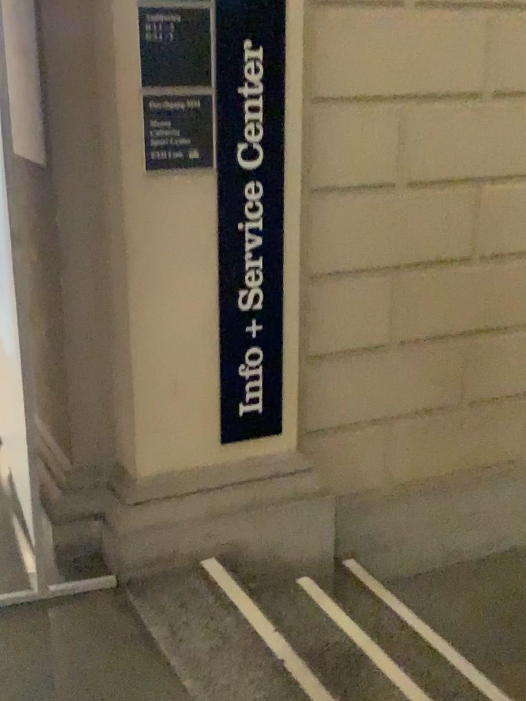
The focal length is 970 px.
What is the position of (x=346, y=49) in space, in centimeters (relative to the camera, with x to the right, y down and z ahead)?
(25, -92, 297)

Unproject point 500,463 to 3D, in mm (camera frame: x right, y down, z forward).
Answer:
(918, 437, 3745)

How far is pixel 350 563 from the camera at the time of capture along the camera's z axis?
11.3 feet

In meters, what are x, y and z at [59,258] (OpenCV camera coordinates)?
(-0.59, -0.27, 2.83)

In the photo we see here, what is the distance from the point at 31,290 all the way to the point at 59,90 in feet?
1.90

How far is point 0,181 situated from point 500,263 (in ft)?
6.06

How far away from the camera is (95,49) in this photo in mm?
2637

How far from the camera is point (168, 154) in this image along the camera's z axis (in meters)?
2.66

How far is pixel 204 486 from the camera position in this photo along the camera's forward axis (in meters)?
2.96

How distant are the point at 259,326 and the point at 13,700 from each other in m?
1.24

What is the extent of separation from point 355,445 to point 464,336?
22.1 inches

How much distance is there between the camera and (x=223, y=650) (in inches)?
99.7

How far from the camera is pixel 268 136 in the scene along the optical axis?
2.77 meters

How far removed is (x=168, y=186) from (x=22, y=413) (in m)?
0.76

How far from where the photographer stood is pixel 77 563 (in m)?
2.92

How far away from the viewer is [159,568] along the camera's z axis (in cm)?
291

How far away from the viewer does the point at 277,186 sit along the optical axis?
2.83 metres

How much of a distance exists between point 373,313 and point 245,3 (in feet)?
3.66
